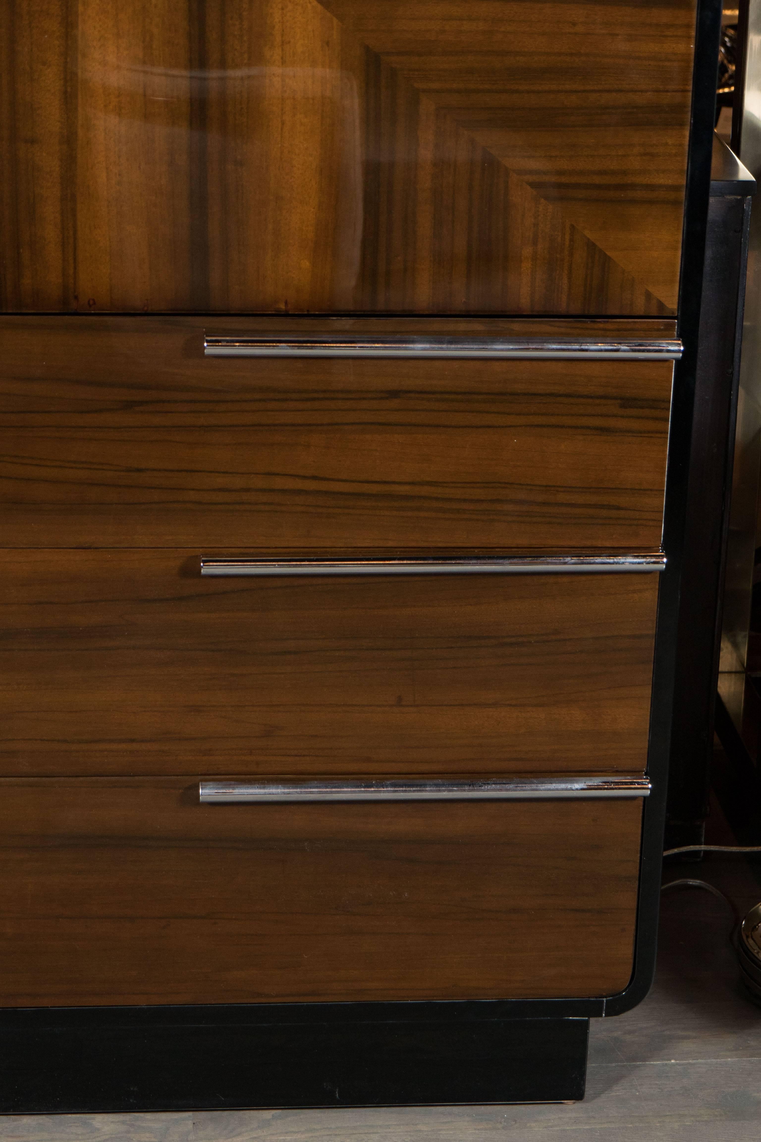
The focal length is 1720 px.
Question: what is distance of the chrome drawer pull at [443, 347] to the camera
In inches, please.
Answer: about 56.8 in

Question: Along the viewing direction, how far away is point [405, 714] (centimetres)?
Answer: about 153.3 cm

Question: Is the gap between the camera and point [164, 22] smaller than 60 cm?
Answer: no

